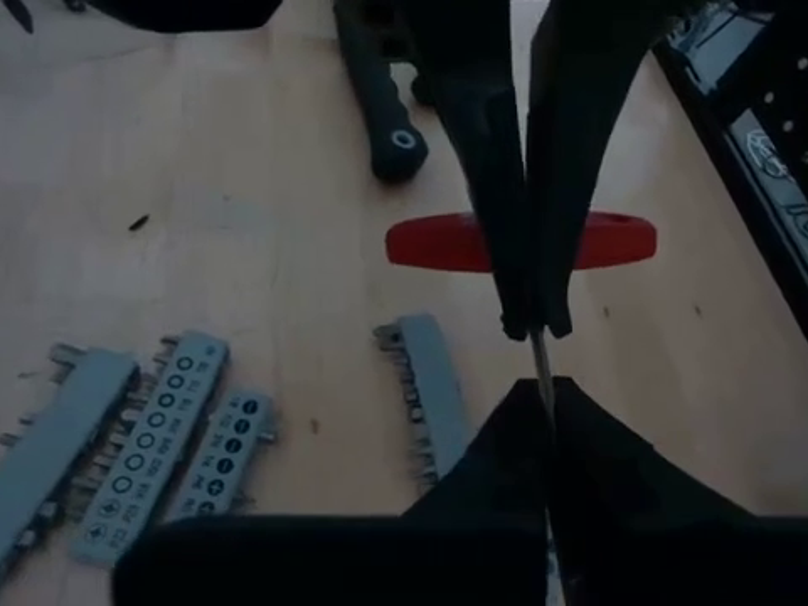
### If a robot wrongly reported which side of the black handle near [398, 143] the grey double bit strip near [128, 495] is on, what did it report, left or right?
Right

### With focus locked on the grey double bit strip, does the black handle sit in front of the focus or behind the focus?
Behind the focus

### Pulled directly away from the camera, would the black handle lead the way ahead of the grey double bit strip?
Yes

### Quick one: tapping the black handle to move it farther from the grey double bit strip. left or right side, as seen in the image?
Left

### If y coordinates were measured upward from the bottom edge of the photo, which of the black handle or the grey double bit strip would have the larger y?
The black handle

